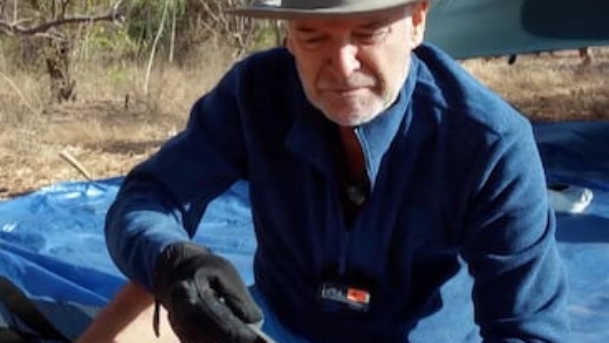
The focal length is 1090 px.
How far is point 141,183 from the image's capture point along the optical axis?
7.02 ft

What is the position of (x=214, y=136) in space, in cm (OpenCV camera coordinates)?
(-18, -7, 218)

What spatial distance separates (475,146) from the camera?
195 cm

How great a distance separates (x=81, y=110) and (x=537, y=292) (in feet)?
20.6

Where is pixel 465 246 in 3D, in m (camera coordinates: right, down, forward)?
(0.28, 0.13, 1.99)

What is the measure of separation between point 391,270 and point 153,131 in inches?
194

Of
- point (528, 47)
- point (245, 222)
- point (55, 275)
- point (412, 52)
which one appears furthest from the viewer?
point (528, 47)

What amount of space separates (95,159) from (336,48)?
412 cm

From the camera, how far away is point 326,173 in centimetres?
207

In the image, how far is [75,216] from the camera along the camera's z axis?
4321 mm

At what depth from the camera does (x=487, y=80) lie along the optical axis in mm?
10385

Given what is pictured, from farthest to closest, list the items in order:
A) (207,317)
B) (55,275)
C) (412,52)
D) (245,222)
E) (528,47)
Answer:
1. (528,47)
2. (245,222)
3. (55,275)
4. (412,52)
5. (207,317)

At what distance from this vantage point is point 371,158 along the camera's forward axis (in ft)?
6.60

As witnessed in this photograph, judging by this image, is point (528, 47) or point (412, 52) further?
point (528, 47)

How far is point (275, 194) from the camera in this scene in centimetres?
215

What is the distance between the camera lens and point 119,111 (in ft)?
25.4

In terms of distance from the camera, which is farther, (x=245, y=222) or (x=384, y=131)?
(x=245, y=222)

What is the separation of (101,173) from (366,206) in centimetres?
371

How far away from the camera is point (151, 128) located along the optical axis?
7.04 meters

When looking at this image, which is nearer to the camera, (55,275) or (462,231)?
(462,231)

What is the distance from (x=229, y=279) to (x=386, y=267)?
386mm

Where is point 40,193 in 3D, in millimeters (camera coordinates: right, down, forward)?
(-1115, 92, 4545)

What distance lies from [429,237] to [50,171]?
12.5 feet
